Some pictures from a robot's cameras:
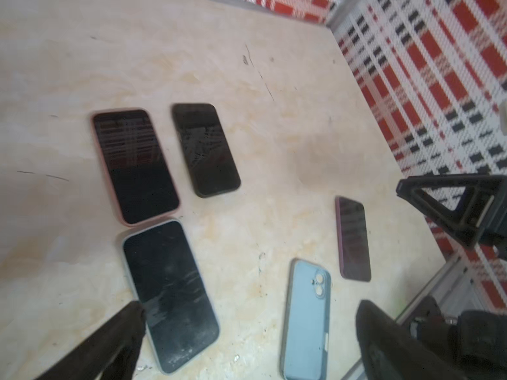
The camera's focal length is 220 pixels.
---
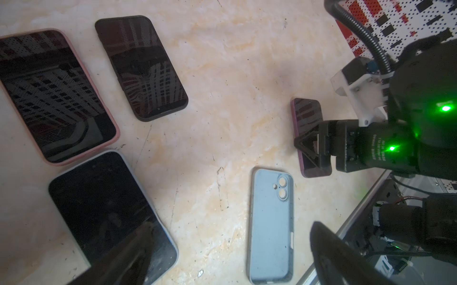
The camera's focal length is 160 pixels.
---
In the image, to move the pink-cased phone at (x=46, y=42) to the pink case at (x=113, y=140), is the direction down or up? down
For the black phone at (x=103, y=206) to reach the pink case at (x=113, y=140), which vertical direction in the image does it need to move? up
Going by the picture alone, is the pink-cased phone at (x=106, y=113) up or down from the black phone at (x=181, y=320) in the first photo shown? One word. up
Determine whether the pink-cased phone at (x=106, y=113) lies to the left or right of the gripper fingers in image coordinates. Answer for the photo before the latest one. left
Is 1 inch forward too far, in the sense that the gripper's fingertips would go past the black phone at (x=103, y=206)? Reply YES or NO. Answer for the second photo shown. NO
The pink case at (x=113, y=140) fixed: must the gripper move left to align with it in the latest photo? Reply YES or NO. YES
